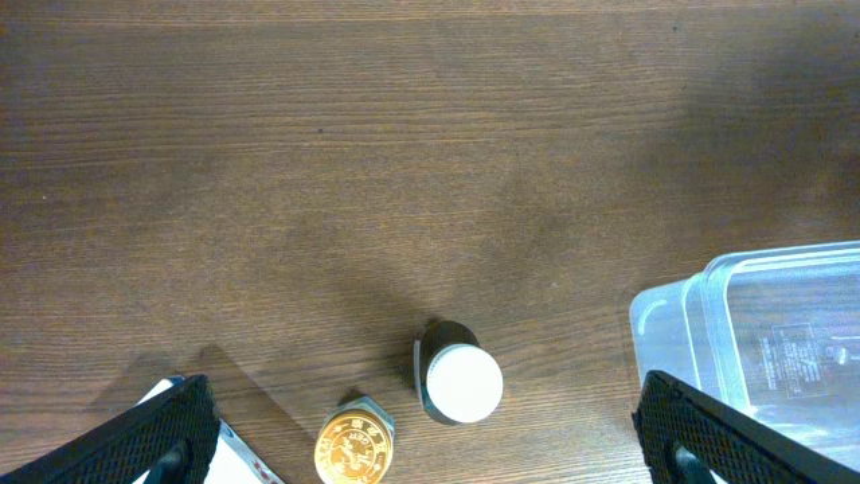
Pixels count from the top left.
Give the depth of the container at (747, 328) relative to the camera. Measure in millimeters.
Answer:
304 millimeters
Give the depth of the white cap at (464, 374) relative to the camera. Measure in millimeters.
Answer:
177 millimeters
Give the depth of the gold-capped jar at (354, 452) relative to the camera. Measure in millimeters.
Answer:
221 millimeters
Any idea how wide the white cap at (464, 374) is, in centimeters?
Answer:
3.1 centimeters
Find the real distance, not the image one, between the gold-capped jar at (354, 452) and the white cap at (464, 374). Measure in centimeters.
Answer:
8.7 centimeters
